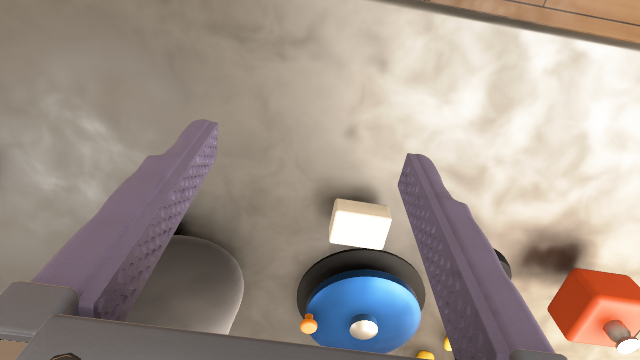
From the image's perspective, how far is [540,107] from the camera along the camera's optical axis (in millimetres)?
445

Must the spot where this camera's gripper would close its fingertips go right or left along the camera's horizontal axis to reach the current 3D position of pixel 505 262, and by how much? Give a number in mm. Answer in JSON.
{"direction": "right", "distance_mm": 237}

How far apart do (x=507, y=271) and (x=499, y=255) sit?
23mm

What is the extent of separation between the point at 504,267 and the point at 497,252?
0.065 ft

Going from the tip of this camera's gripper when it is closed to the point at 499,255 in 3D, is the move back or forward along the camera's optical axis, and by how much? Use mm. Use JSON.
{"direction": "forward", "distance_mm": 318}

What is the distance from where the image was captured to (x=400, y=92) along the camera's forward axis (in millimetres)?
439

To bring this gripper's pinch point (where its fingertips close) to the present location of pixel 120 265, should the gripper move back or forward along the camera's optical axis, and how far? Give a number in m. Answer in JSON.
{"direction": "back", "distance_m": 0.084}

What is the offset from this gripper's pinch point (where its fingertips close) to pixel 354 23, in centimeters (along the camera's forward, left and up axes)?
(23.6, -4.0, 15.4)

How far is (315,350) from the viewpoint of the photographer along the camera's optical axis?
0.061m

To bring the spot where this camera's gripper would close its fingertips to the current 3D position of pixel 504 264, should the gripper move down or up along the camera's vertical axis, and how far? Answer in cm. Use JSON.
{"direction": "down", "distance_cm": 11.7}

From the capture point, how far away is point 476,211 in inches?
20.31

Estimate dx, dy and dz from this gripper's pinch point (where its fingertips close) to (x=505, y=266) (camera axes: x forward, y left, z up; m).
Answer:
(0.315, -0.237, -0.120)

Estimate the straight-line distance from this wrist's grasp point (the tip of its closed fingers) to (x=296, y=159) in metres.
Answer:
0.315

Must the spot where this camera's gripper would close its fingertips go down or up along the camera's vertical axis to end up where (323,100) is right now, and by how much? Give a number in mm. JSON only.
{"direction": "up", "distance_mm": 81}

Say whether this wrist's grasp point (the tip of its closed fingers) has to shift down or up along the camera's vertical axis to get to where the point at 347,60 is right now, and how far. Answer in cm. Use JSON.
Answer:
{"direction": "up", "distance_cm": 12.0}

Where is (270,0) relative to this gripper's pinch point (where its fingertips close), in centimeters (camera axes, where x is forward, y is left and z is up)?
(22.6, 4.7, 17.3)

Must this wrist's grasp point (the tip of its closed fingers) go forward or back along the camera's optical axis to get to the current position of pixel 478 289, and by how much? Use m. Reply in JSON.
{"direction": "back", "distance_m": 0.071}

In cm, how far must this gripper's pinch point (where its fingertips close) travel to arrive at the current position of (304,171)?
32.2

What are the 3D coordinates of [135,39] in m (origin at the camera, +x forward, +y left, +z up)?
(0.414, 0.199, 0.152)
